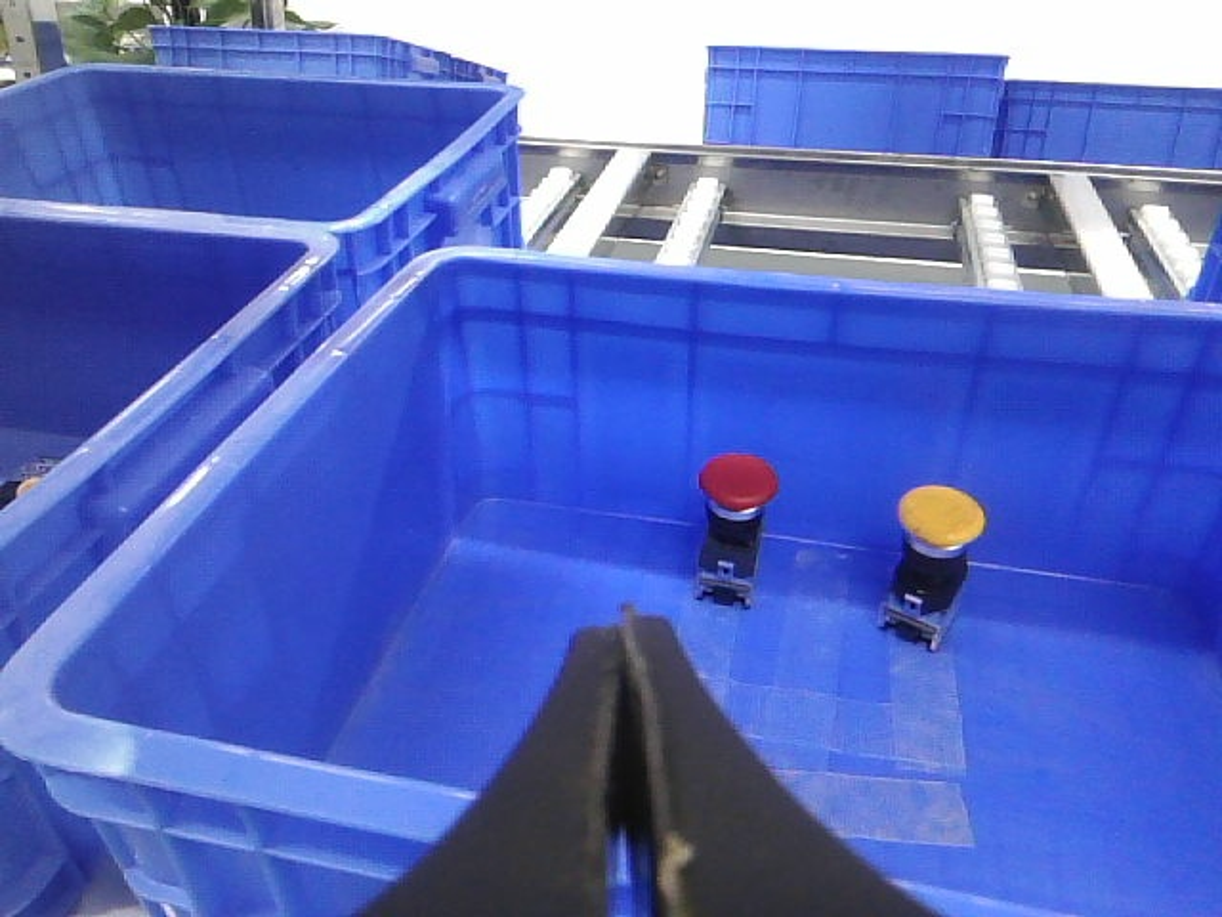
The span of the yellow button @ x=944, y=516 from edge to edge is 37 millimetres.
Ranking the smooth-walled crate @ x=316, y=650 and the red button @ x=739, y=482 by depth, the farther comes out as the red button.
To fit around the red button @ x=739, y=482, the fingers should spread 37 millimetres.
